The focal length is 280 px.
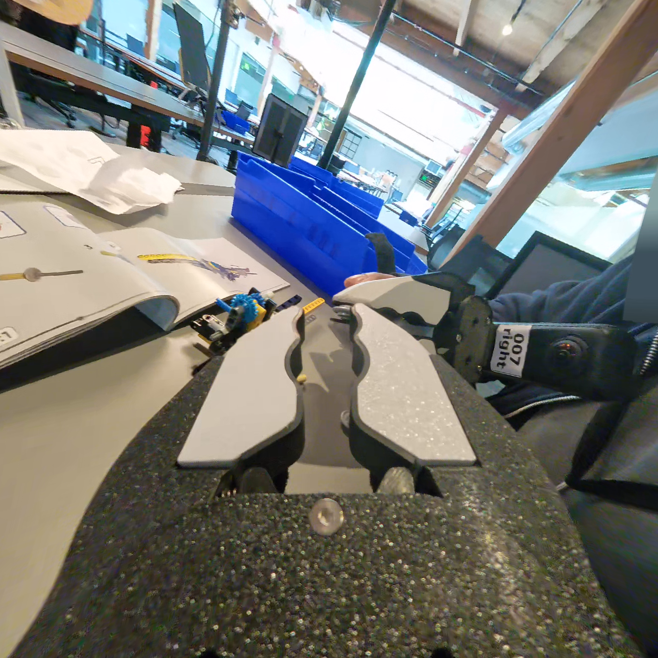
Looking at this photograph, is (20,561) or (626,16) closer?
(20,561)

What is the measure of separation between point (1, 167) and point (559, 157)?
2.008 m

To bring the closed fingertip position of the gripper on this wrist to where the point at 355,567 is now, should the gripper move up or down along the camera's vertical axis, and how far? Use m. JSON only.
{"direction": "down", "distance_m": 0.047}

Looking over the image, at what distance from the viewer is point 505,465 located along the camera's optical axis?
6.1cm

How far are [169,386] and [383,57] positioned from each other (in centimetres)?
699.7

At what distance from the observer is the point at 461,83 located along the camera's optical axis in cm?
462.1

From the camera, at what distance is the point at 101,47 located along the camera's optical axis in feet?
11.512

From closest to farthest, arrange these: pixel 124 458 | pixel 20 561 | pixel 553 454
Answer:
pixel 124 458, pixel 20 561, pixel 553 454

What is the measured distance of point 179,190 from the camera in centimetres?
47.8

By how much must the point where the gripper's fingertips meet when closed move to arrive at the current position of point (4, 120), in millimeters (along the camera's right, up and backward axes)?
(-378, 233, -178)

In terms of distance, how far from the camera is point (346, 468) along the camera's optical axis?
7.86 inches

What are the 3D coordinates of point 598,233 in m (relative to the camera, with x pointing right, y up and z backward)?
(3.196, 1.130, -3.269)

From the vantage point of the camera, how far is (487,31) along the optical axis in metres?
4.132

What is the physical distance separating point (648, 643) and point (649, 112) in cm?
512.9

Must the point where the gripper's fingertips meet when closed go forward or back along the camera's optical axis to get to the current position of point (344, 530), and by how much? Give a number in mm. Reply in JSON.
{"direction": "back", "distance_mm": 96}

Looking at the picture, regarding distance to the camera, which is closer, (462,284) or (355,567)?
(355,567)

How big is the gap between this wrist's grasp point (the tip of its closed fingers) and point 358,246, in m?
0.245

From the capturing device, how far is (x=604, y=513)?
0.200m

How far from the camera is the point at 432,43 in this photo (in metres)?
4.581

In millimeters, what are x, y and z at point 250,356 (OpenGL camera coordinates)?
(-27, -9, -94)

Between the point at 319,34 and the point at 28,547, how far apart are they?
23.419ft

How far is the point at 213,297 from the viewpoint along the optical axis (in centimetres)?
25.8

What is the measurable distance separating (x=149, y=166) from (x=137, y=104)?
61.95 inches

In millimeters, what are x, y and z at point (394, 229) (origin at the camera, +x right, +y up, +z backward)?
(461, 702, -1939)

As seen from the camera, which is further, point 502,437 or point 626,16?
point 626,16

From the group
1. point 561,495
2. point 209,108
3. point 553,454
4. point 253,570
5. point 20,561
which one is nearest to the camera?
point 253,570

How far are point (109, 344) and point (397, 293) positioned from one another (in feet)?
0.649
